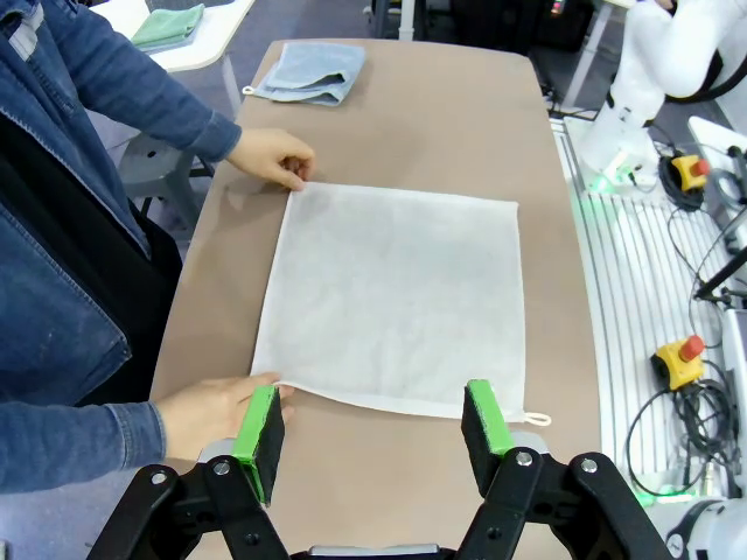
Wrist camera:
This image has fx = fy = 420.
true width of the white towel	0.36 metres
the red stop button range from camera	0.57 metres
